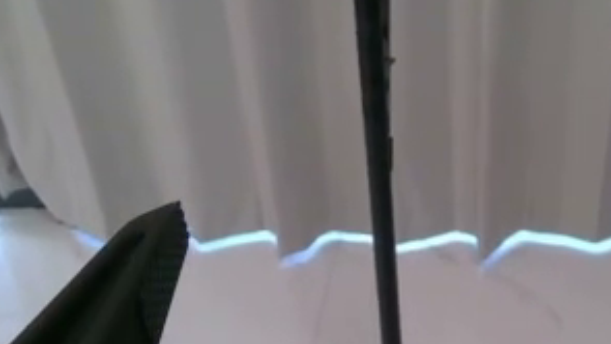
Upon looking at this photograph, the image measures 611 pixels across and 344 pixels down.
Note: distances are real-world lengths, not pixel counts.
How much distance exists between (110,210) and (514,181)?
34.15 inches

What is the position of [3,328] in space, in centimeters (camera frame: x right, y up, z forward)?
(-56.9, -30.1, 132.5)

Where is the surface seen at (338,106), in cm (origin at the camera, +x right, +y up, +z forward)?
(7.0, 12.6, 134.7)

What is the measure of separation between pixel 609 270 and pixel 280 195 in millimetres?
684

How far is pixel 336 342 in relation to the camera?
118.5 centimetres

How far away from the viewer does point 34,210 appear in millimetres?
1728

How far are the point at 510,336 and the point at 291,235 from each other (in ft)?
1.658

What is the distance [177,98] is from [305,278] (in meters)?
0.438

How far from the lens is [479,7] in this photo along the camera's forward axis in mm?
1173

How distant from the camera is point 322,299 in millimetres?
1300

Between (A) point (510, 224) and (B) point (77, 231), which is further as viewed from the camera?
(B) point (77, 231)

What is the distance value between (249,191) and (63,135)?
1.300 feet

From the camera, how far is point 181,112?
1396 millimetres

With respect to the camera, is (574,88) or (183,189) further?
(183,189)

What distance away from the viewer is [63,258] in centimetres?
152.9

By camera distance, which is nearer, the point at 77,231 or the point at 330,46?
the point at 330,46

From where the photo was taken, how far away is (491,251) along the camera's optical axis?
53.40 inches

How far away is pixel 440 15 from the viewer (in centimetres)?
122.1

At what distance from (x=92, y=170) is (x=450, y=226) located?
765 mm

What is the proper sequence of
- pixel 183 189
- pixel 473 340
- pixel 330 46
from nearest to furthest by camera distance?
pixel 473 340 < pixel 330 46 < pixel 183 189

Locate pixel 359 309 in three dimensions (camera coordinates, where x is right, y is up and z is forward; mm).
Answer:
(105, -264, 1261)

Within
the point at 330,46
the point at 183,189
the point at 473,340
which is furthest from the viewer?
the point at 183,189

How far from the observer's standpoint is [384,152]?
0.616 m
